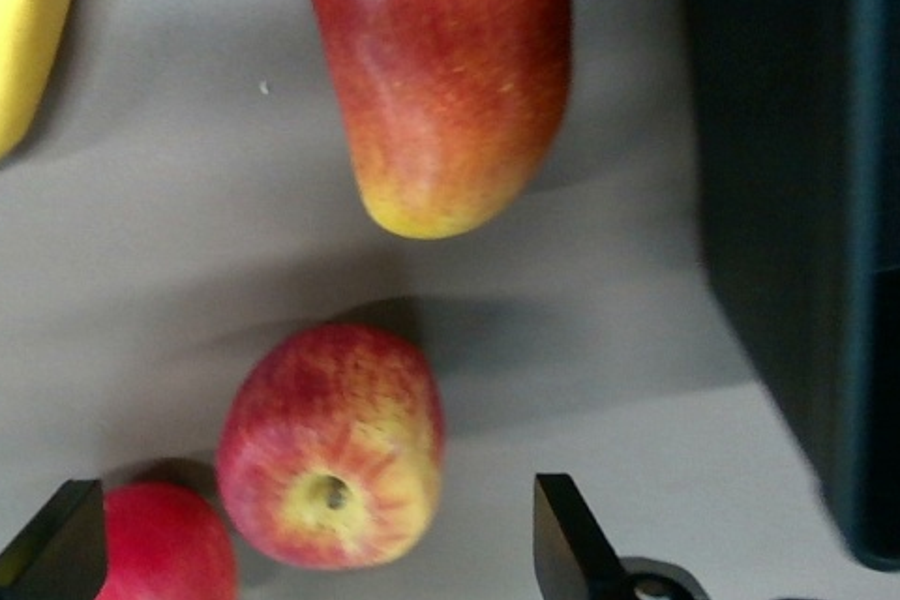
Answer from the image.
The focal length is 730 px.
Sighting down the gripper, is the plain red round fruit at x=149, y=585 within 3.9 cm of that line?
no
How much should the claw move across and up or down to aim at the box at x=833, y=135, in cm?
right by 9.3 cm / up by 8.0 cm
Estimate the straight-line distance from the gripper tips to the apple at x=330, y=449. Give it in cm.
about 3.6 cm
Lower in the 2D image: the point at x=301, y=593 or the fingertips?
the point at x=301, y=593
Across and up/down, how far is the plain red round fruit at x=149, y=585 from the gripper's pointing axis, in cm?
left by 6.3 cm / down by 6.5 cm
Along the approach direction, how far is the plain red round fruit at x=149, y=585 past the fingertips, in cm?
about 6.8 cm
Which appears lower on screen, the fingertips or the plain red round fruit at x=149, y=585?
the plain red round fruit at x=149, y=585
